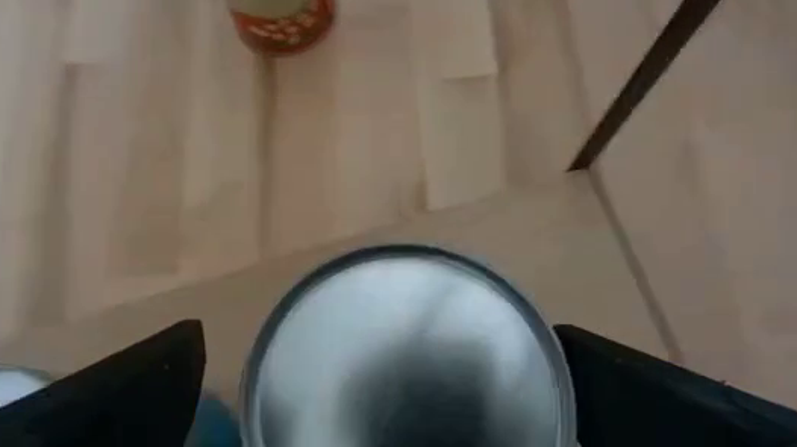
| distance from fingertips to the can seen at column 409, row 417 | 0.017 m |
